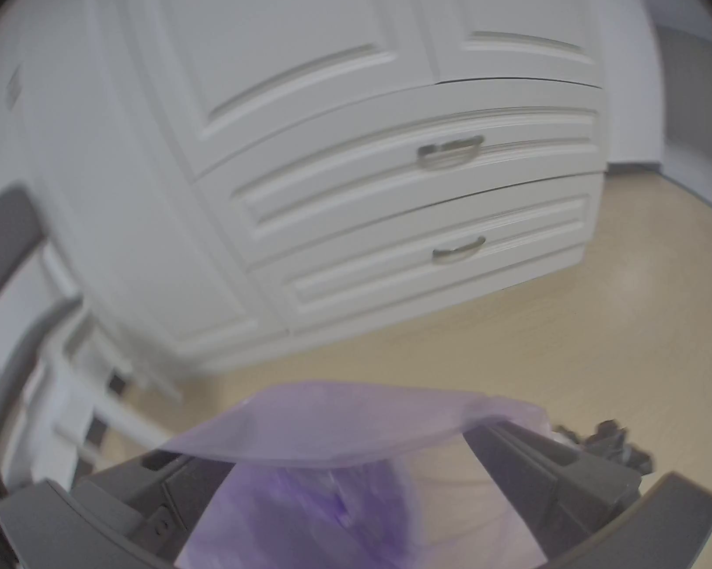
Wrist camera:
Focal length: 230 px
- Report the depth value at the spot at pixel (386, 301).
(A) 22.7 cm
(B) 33.1 cm
(C) 48.3 cm
(D) 70.3 cm
- C
- Which is farther away in this picture, the spot at pixel (554, 361) or the spot at pixel (215, 398)?
(A) the spot at pixel (554, 361)
(B) the spot at pixel (215, 398)
- B
- Find the depth of the spot at pixel (483, 199).
(A) 51.1 cm
(B) 72.5 cm
(C) 36.1 cm
- C
- How far away from the viewer does the spot at pixel (232, 219) sit?
(A) 296.1 cm
(B) 145.0 cm
(C) 34.8 cm
(D) 71.0 cm
- C
- Find the distance between the spot at pixel (422, 317) and the spot at pixel (554, 361).
(A) 76.4 cm
(B) 48.0 cm
(C) 30.1 cm
(D) 121.7 cm
- C
